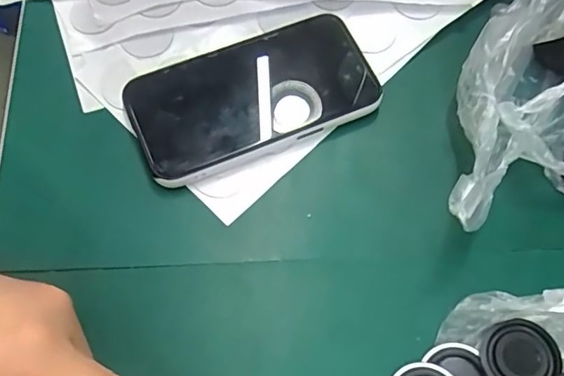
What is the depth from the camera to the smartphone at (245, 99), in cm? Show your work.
Edges: (137, 138), (364, 55)
Physical size across the line of sight: about 15.0 cm
Size in pixels = sqrt((364 - 137)^2 + (138 - 55)^2) = 242 px
Focal length: about 510 px
Distance from the camera = focal length * physical size / size in pixels = 510 * 15.0 / 242 = 31.6 cm
